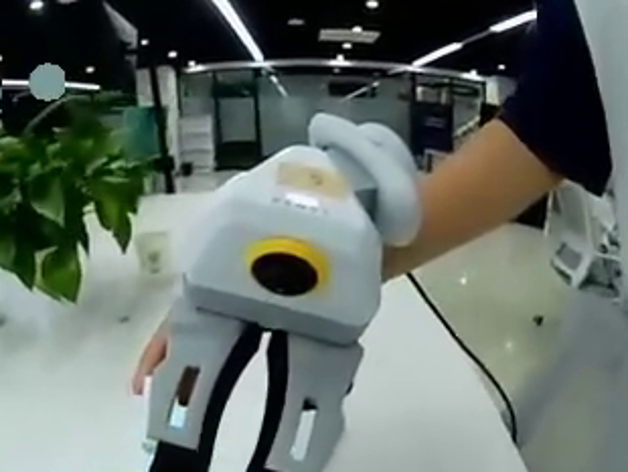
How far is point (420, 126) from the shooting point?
20.047ft

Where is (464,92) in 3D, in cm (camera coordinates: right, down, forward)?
(235.8, -224.6, 601.0)

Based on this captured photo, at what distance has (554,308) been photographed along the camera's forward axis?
8.966 feet

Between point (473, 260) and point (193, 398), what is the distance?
3.80 meters

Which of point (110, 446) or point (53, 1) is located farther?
point (53, 1)

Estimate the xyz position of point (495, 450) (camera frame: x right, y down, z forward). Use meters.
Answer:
(0.192, 0.193, 0.360)

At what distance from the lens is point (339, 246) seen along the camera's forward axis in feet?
0.47

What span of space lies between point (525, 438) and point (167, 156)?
5.789 ft

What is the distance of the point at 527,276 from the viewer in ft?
11.05

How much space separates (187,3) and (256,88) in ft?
6.17

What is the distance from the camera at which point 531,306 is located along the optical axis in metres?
2.73

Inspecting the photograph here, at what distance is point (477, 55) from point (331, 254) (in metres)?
6.83

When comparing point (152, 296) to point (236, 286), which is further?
point (152, 296)

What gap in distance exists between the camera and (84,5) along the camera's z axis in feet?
10.80

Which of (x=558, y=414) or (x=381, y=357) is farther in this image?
(x=381, y=357)

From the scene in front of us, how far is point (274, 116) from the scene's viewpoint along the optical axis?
6.15 metres

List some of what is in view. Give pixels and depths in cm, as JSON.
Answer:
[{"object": "potted plant", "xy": [37, 195], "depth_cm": 43.8}]

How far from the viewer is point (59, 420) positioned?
1.170 feet
